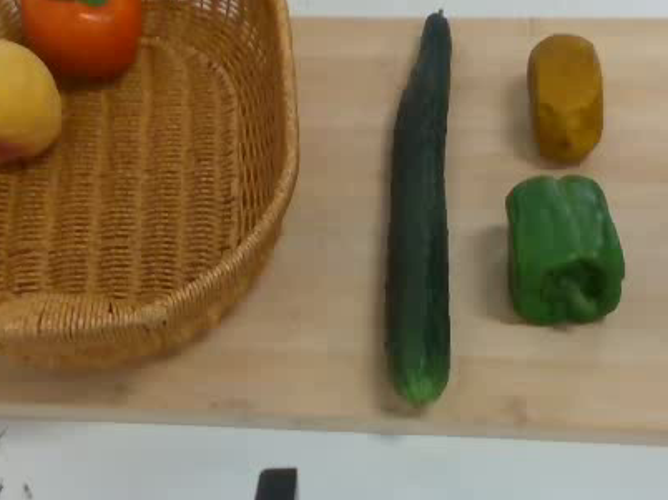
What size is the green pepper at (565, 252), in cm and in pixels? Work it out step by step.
True size ≈ 8.6 cm
Edge pixels: (562, 179), (568, 321)
Size in pixels = √((568 − 562)² + (321 − 179)²) = 142 px
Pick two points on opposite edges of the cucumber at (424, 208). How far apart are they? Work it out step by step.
True size ≈ 3.5 cm
Edge pixels: (391, 208), (446, 208)
Size in pixels = 446 − 391 = 55 px
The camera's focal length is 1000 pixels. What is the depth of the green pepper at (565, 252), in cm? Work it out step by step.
Distance from the camera = focal length × true size / size in pixels = 1000 × 8.6 / 142 = 60.6 cm
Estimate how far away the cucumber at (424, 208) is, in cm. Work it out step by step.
Distance from the camera = focal length × true size / size in pixels = 1000 × 3.5 / 55 = 63.6 cm
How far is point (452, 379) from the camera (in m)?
0.606
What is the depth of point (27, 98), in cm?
66.5
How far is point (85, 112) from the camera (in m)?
0.733
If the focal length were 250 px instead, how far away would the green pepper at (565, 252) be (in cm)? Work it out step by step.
Distance from the camera = focal length × true size / size in pixels = 250 × 8.6 / 142 = 15.1 cm
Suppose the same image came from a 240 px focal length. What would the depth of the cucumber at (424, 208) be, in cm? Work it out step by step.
Distance from the camera = focal length × true size / size in pixels = 240 × 3.5 / 55 = 15.3 cm
